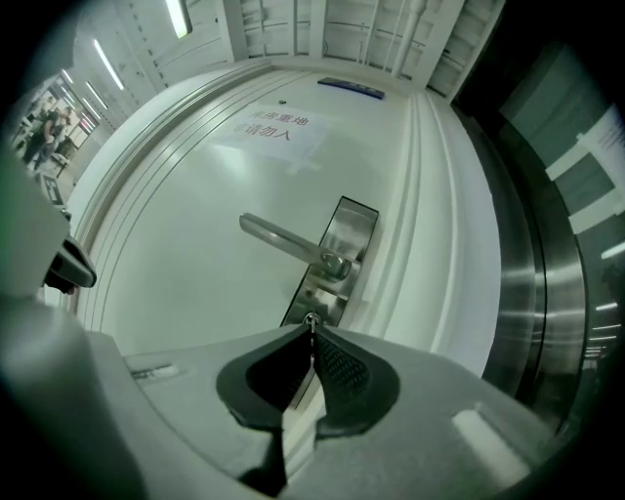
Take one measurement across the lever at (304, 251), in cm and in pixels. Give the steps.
Physical size ≈ 12.8 cm
Edges: (240, 221), (348, 272)
Size in the image = sqrt((348 - 240)^2 + (272 - 221)^2) = 119 px
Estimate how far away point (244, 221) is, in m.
0.150
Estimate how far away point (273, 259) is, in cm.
21.1
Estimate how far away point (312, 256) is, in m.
0.144
